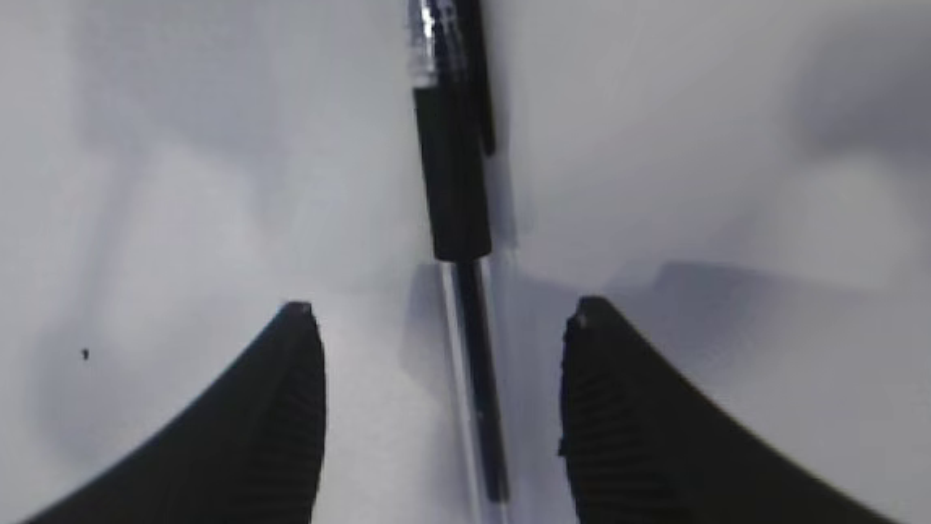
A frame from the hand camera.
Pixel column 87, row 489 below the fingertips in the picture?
Yes.
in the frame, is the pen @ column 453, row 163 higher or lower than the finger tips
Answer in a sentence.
The pen @ column 453, row 163 is higher in the frame.
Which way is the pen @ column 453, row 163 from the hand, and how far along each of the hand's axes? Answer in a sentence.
For the tool tip to get to the pen @ column 453, row 163, move it 0.3 centimeters to the right, 1.7 centimeters up and 2.1 centimeters forward.
